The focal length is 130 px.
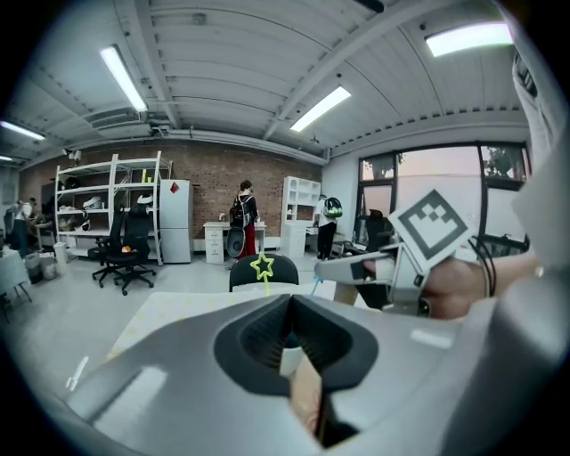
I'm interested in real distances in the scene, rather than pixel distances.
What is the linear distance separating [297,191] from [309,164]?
105.9 cm

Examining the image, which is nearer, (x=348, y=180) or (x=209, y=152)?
(x=209, y=152)

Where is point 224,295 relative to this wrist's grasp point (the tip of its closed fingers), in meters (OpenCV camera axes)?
(-0.243, 0.185, 0.319)

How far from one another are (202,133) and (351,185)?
3.448 m

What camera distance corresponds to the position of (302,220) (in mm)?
3727

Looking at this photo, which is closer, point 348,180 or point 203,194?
point 203,194

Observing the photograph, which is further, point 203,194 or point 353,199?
point 353,199

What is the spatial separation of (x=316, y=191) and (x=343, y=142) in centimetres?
145.1

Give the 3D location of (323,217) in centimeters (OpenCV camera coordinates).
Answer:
(65.9, -22.3, 261.6)

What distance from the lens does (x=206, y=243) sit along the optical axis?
2.329 metres

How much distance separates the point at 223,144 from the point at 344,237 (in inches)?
138.68

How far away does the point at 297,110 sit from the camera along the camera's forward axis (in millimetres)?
1947

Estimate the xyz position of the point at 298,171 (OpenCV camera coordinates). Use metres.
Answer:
(0.231, -1.588, 3.540)

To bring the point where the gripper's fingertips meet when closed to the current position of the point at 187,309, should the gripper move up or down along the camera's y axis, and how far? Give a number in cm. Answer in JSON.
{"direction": "down", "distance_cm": 19.9}

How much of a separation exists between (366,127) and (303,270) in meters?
3.145

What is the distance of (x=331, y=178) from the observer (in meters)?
3.570

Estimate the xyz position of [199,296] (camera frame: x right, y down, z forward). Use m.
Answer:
(-0.320, 0.238, 0.396)

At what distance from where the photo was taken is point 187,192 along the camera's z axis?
200.8cm

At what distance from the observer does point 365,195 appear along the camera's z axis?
9.964 feet

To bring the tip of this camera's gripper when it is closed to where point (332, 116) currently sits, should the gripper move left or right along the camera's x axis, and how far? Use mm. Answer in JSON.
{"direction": "right", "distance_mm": 771}

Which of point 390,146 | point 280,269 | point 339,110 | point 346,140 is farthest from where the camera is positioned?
point 346,140

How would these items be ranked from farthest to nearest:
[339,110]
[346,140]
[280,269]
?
[346,140], [339,110], [280,269]

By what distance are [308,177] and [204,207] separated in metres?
2.829

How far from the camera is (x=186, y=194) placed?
2.007 metres

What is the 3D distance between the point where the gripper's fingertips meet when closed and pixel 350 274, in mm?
90

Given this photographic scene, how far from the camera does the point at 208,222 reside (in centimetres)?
277.4

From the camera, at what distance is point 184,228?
6.848 feet
